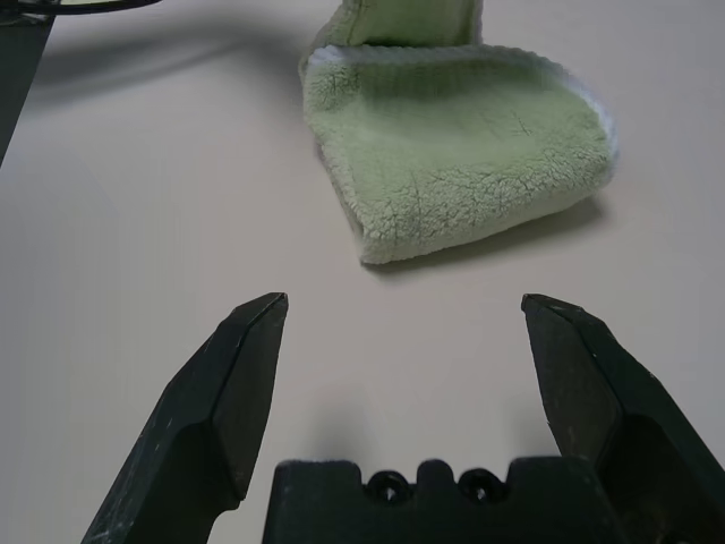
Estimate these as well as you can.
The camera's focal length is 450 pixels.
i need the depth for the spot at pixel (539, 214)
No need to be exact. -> 22 centimeters
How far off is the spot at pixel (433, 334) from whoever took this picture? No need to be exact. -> 19 centimeters
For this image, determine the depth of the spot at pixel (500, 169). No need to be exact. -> 21 centimeters
